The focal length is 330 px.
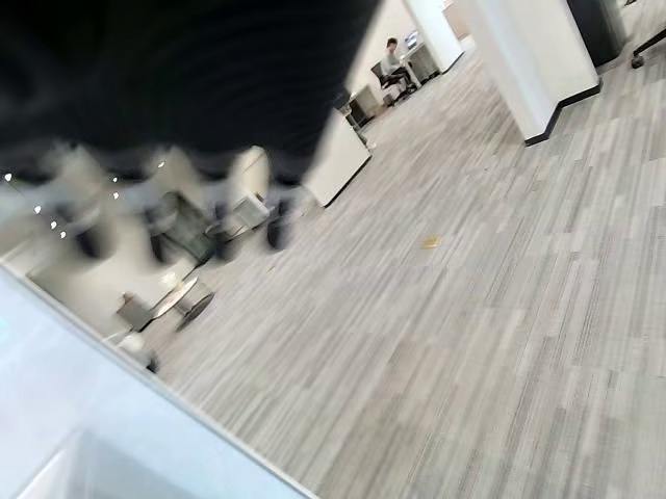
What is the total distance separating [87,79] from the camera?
0.050m

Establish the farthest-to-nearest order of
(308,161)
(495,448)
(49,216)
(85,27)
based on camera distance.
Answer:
(495,448)
(49,216)
(308,161)
(85,27)

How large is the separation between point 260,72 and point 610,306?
1.184 meters

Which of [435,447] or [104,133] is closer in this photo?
[104,133]

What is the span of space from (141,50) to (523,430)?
1012 millimetres

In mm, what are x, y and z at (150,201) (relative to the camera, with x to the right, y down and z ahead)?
(-68, -27, 134)

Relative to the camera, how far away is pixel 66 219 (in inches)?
6.02

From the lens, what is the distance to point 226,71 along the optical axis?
53 mm

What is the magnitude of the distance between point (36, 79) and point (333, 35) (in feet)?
0.134

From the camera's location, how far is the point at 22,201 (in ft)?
0.262

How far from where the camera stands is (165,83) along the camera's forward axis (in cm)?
5.5

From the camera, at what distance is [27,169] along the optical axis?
0.073 m

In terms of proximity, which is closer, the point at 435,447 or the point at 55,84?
the point at 55,84

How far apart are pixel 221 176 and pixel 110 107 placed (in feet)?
0.209

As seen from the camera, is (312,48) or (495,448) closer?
(312,48)

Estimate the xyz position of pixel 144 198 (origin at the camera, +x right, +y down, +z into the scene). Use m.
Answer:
(-0.054, -0.021, 0.104)

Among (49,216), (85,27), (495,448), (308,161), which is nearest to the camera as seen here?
(85,27)

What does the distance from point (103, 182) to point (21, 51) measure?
3.1cm

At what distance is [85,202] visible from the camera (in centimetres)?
15.4

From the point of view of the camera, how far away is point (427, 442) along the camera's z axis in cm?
91.2

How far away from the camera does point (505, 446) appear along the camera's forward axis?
31.30 inches

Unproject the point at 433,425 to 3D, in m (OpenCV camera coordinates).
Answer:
(0.335, 0.457, 0.940)
